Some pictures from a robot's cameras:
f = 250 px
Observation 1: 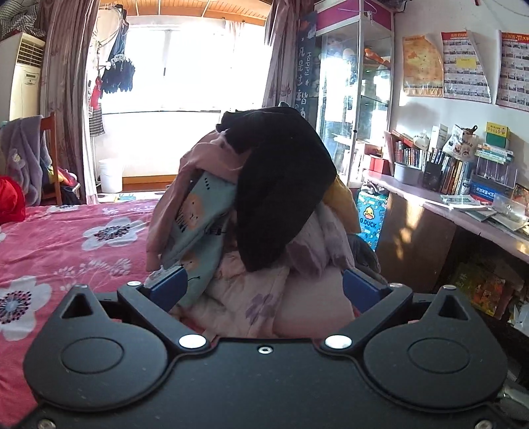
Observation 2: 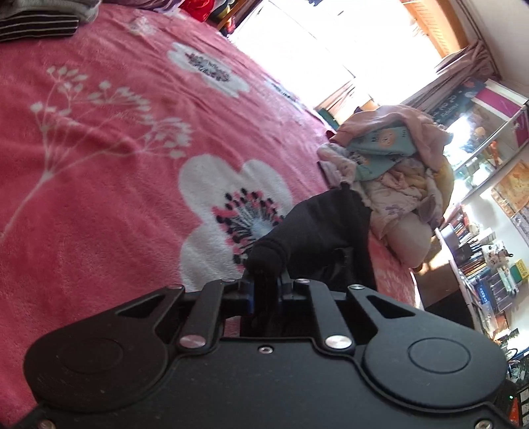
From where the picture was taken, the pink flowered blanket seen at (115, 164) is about 7.1 inches away.
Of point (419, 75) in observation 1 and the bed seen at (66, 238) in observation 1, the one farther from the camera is point (419, 75) in observation 1.
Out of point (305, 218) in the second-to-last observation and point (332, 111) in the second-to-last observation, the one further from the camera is point (332, 111) in the second-to-last observation.
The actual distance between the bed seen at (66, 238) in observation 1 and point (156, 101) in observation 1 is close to 113.6 inches.
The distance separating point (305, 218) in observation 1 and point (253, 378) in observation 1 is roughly 12.7 inches.
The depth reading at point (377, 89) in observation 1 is 57.4 inches.
